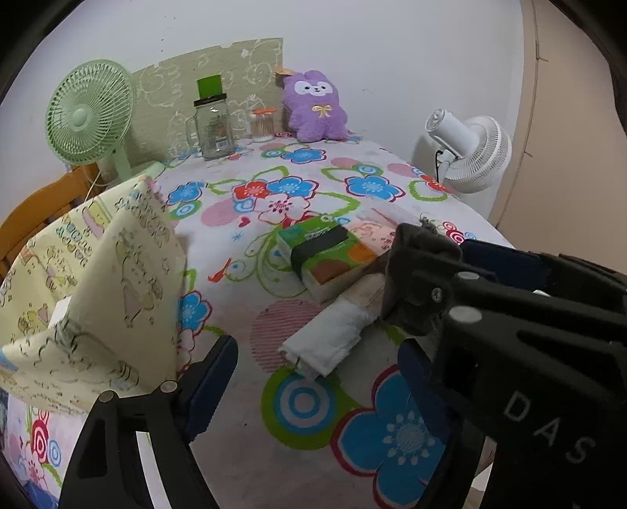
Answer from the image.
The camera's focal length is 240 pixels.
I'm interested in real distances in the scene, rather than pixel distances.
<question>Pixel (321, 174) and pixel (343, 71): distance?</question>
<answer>It comes to 17.0 inches.</answer>
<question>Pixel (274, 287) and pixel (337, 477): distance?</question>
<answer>It comes to 5.7 inches.</answer>
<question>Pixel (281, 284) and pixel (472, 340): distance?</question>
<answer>It comes to 6.7 inches.</answer>
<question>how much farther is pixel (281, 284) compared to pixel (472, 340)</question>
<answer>About 6.3 inches further away.</answer>
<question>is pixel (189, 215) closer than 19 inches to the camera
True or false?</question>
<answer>true</answer>
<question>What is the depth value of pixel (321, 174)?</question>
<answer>Depth: 13.5 inches.</answer>
